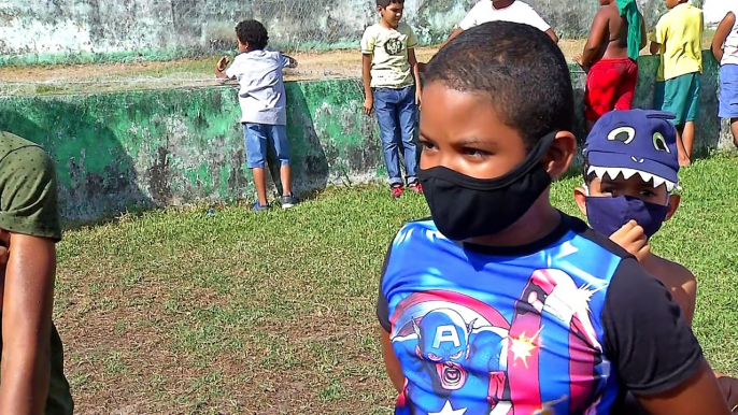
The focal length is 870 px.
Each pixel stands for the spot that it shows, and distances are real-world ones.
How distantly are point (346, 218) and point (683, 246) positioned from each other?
7.94ft

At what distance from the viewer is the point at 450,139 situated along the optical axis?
4.91ft

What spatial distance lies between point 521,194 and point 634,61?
6549 millimetres

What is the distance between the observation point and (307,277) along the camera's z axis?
5426mm

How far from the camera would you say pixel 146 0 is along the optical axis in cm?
1480

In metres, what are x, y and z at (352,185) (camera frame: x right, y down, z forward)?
(-0.15, -0.19, 7.62)

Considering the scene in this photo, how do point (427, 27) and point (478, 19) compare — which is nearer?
point (478, 19)

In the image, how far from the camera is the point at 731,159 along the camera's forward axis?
8.32 m

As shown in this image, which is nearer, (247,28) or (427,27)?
(247,28)

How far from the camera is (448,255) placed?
5.21 feet

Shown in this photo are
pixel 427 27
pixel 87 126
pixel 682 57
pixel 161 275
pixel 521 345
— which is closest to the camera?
pixel 521 345

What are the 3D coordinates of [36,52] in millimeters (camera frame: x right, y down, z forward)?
(-5448, -2544, 14219)

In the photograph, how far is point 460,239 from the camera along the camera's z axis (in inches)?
61.2

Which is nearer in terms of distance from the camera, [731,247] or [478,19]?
[731,247]

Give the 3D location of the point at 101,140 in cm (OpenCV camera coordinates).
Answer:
(-209, -53, 681)

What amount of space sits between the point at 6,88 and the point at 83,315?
373 centimetres

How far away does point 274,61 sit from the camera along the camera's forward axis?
23.5 ft

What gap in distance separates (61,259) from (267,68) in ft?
7.46

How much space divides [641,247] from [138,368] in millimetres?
3028

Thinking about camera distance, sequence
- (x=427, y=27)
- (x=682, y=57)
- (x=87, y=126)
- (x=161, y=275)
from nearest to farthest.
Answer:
(x=161, y=275) → (x=87, y=126) → (x=682, y=57) → (x=427, y=27)

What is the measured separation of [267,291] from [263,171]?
198 cm

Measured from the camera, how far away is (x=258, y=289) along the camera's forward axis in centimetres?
527

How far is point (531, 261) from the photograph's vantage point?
1.49m
